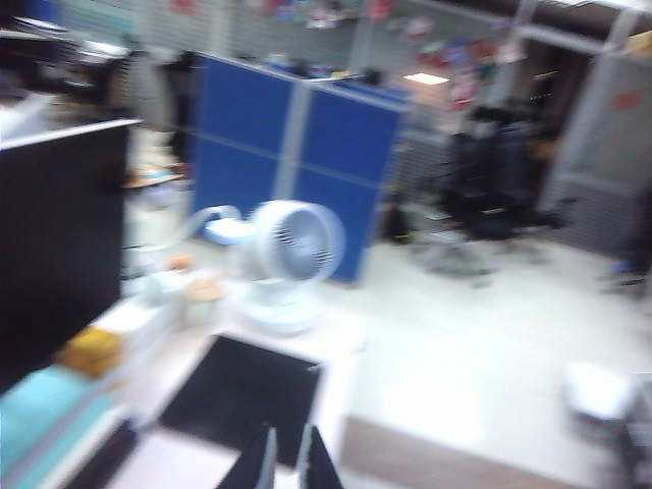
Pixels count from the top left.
Prompt: what is distance of point <496, 196> to the camera
(Unit: feet) Format: JSON
Response: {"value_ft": 11.6}

Prompt: Locate the white desk fan with one point. Format: JSON
Response: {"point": [289, 256]}

Prompt: I want to know how far point <307, 192> is from point <591, 348>. (Unit: feet) Format: JSON
Response: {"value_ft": 7.0}

